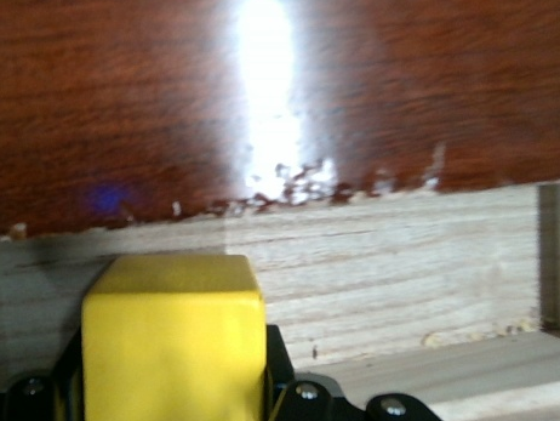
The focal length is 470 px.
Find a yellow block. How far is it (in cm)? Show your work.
Position in the image: (171, 323)
Opposite edges: (83, 361), (264, 361)
Span in the image = 264 − 83 = 181 px
Physical span ≈ 5.2 cm
Depth = focal length × physical span ÷ span in the image = 470 × 5.2 ÷ 181 = 13.5 cm
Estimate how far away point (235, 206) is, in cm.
9.7
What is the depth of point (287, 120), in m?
0.099
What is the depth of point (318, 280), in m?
0.193
